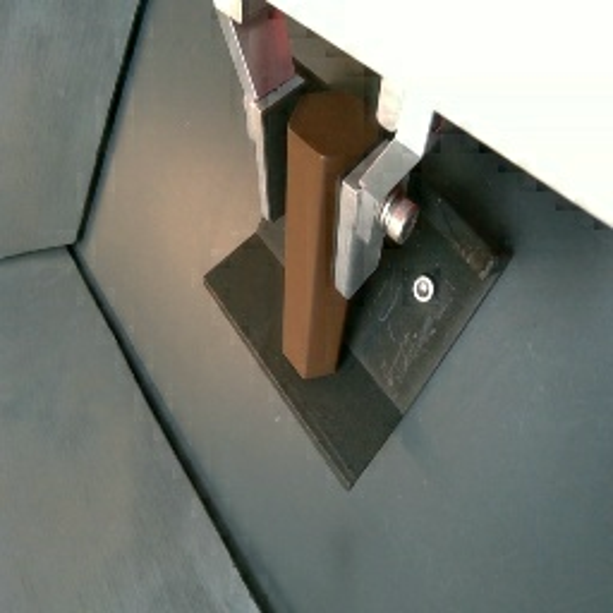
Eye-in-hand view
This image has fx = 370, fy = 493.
1. Which is closer to where the photo was taken from, the spot at (396, 209) or the spot at (34, 554)?
spot at (396, 209)
2. From where this photo was taken, how far away is the spot at (207, 508), in mm? Just the number.
286
3. Is the camera closer to the spot at (243, 250) than to the spot at (32, 96)?
Yes.
4. Estimate how far from the lens the spot at (49, 523) is. I need it in mm. Just the number.
271
5. Could you estimate how far the spot at (233, 192) is from the camera, in mm? Just the number.
251
6. how far is it the spot at (233, 192) to the spot at (207, 508)
I need it in mm. Just the number.
179
